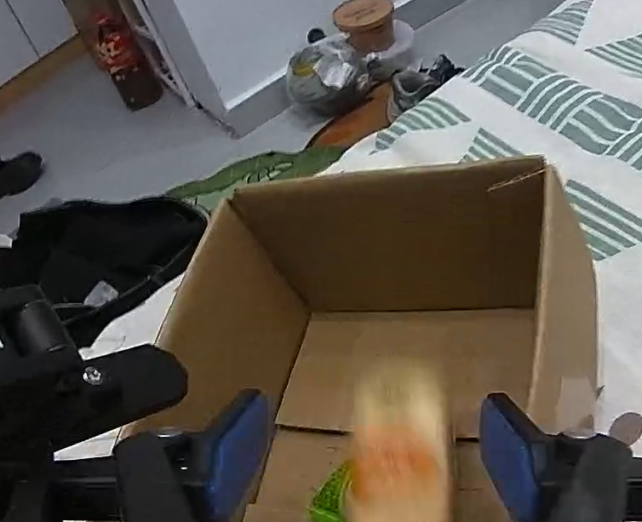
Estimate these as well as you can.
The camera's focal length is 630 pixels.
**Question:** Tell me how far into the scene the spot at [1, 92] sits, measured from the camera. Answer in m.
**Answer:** 2.138 m.

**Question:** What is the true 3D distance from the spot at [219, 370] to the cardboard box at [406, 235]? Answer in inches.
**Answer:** ~4.0 in

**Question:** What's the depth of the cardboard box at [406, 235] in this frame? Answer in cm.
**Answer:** Its depth is about 27.7 cm.

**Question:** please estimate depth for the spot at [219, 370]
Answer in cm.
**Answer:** Its depth is about 27.9 cm.

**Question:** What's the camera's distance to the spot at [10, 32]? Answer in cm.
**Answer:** Its depth is about 205.6 cm.

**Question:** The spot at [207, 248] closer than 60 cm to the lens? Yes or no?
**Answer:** Yes.

